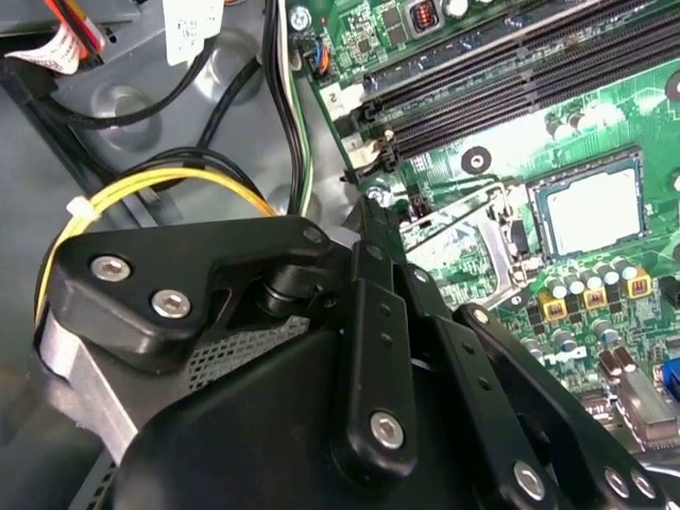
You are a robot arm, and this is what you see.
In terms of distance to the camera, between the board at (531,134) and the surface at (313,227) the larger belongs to the board at (531,134).
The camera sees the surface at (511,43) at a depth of 141 mm.
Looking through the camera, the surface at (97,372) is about 69 mm away.
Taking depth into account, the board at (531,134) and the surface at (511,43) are 38 mm apart.
